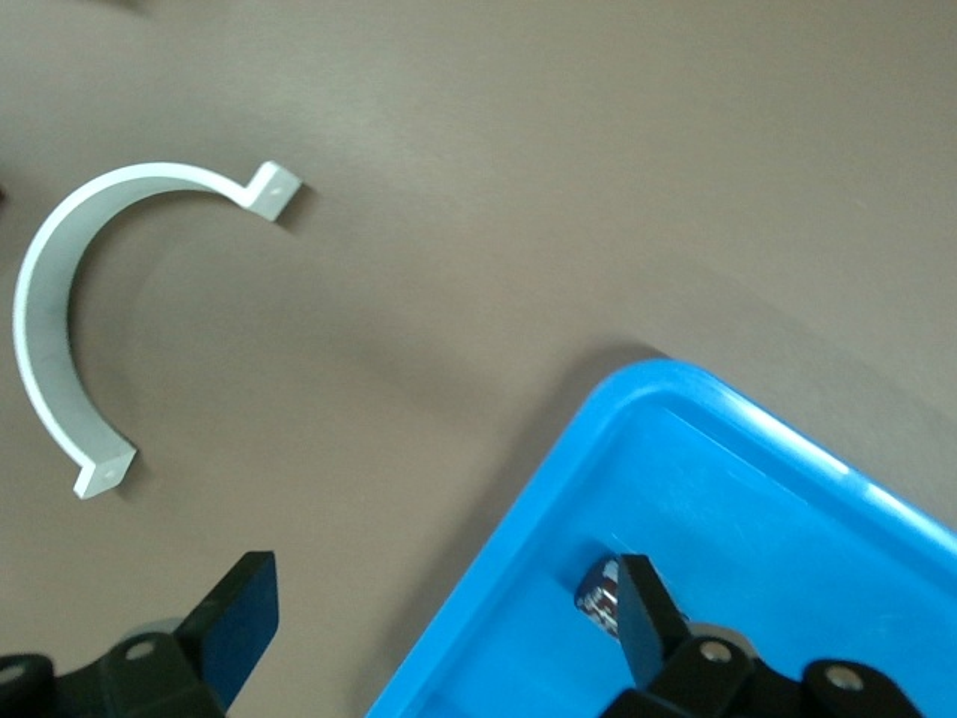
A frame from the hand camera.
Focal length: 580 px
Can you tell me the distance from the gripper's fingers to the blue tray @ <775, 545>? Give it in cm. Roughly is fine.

18

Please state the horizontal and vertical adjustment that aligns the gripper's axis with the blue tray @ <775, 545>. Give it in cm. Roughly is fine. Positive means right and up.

15, -3

